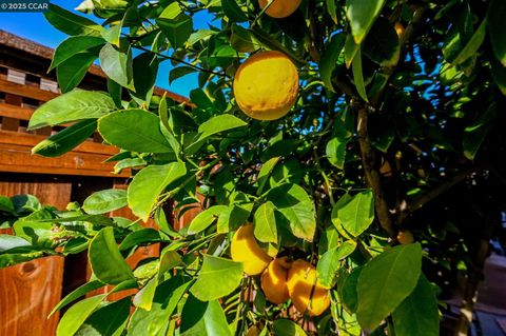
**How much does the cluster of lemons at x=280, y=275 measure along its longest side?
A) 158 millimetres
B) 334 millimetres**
A

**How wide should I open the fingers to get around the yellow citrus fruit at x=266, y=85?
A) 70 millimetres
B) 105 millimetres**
A

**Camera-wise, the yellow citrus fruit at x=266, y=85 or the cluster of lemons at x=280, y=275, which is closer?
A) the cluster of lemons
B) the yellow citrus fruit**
B

